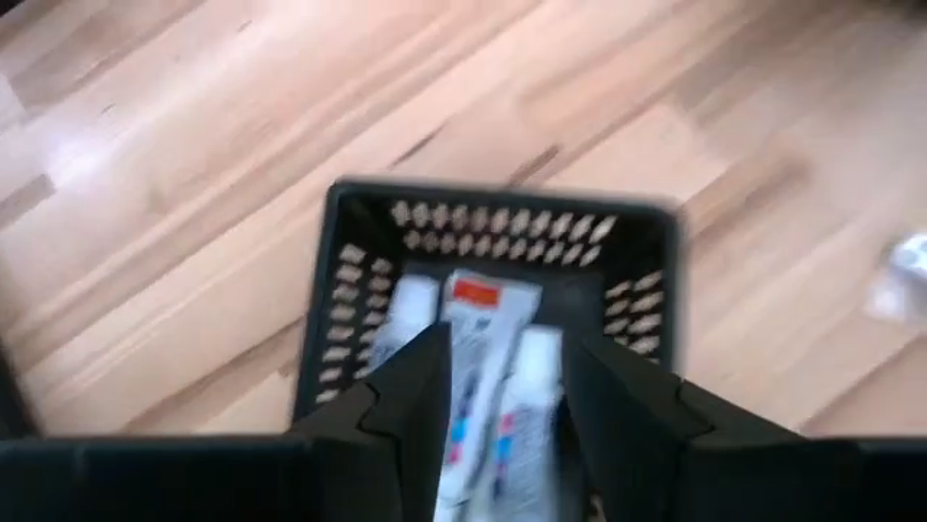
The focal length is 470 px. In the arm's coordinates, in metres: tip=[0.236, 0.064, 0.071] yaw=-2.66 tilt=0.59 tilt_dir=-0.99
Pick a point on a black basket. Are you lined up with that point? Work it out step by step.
Black basket: at (349, 218)
Spot straight below the gripper: (507, 357)
Offset right in the picture ≈ -0.052 m
Offset up in the picture ≈ 0.044 m
Picture right, in the arm's axes = (cos(yaw), sin(yaw)) = (cos(-2.66), sin(-2.66)) = (-0.886, -0.463)
Picture up, in the arm's axes = (-sin(yaw), cos(yaw)) = (0.463, -0.886)
Move = offset right · picture right + offset up · picture up = -0.052 · (-0.886, -0.463) + 0.044 · (0.463, -0.886) = (0.066, -0.015) m
New position = tip + move = (0.236, 0.064) + (0.066, -0.015) = (0.302, 0.049) m
Length of the move = √(0.066² + (-0.015)²) = 0.068 m
Lined up (within 0.02 m)? 0.068 ≥ 0.02, so no
